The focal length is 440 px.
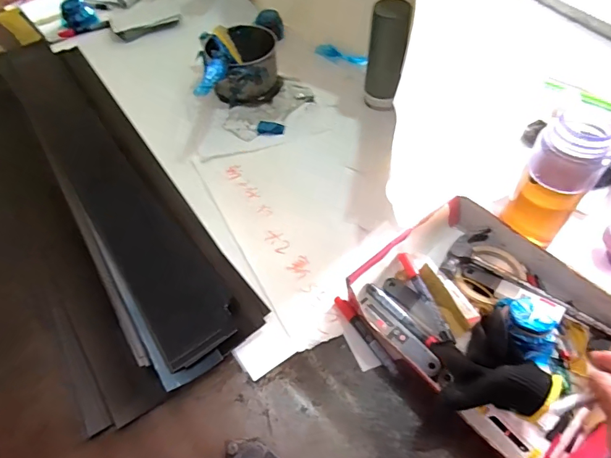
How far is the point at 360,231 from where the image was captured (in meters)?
0.67

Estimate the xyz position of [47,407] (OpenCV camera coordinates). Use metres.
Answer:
(-0.310, 0.214, 0.522)

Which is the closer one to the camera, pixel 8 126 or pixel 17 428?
pixel 17 428

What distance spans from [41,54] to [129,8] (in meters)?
0.25

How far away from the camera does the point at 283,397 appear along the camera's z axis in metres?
0.53

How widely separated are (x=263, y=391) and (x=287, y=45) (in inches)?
29.05

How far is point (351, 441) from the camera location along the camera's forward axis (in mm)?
493

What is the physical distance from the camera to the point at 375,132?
0.79 m

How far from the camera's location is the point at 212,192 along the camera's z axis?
70.9 cm

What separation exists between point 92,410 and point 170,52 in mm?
774

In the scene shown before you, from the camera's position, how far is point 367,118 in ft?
2.67

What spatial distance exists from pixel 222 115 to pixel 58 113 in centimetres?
30.7

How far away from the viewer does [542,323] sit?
49.5 centimetres

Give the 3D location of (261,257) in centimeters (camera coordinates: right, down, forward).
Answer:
(-6.5, 4.1, 64.0)

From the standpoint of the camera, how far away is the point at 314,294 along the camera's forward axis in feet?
1.99

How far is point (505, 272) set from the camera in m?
0.58

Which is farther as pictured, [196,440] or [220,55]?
[220,55]

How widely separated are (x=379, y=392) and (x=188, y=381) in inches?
9.10

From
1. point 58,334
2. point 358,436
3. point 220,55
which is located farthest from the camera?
point 220,55

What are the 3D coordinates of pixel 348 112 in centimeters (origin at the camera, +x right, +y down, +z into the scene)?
(8.1, -22.2, 83.1)

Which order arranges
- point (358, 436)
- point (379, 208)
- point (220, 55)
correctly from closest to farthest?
point (358, 436) → point (379, 208) → point (220, 55)

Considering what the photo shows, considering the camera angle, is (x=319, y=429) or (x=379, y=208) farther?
(x=379, y=208)

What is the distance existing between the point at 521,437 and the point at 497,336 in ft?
0.36
